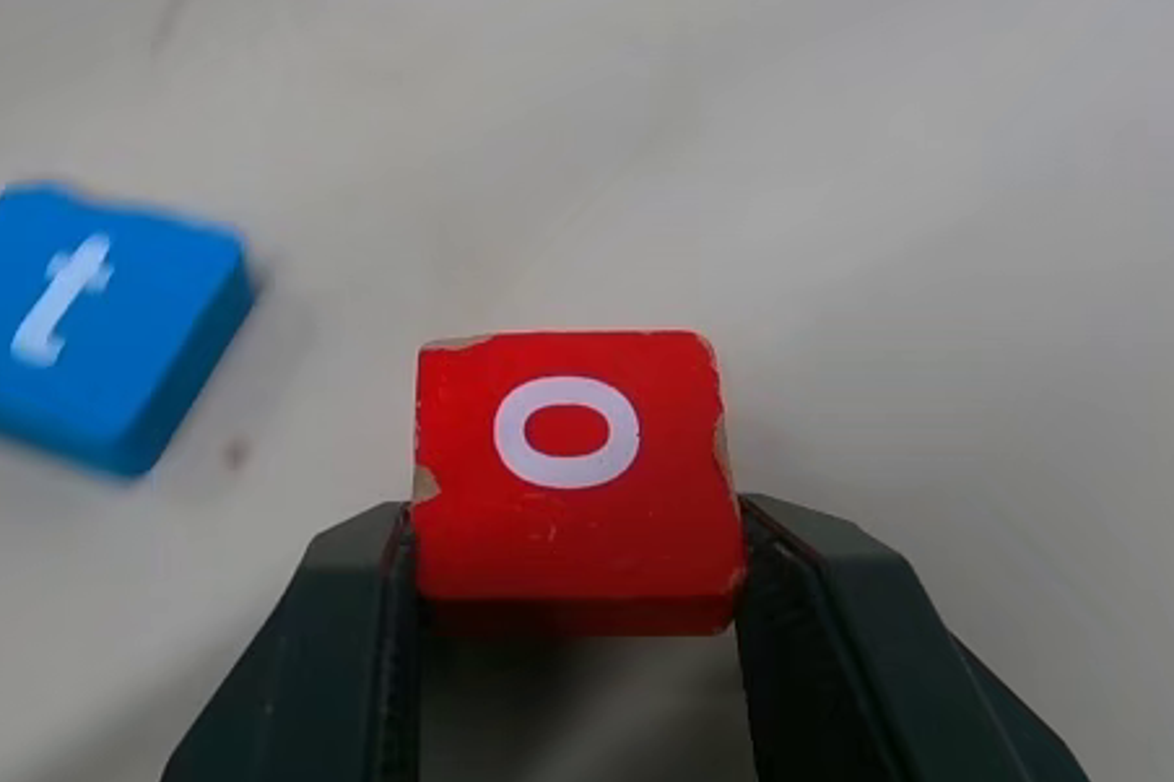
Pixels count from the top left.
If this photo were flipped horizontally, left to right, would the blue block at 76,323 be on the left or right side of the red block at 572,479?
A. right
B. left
A.
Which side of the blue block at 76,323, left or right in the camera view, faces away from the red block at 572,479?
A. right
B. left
B.
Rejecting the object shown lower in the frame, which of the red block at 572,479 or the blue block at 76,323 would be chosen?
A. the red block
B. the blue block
B.
